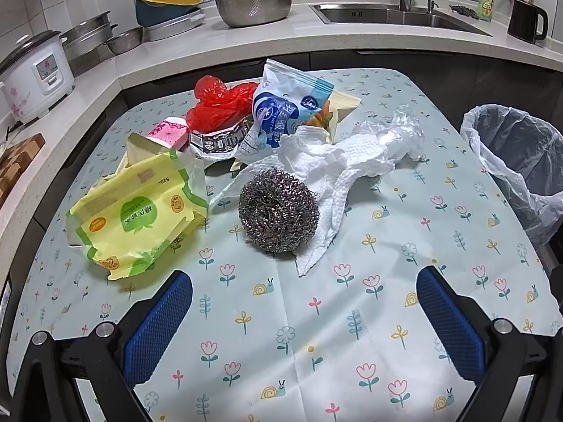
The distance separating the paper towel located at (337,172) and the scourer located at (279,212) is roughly 75 millimetres.
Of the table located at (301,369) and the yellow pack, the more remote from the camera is the yellow pack.
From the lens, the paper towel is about 271 millimetres away.
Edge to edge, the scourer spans 75 millimetres.
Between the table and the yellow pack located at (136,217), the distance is 227 millimetres.
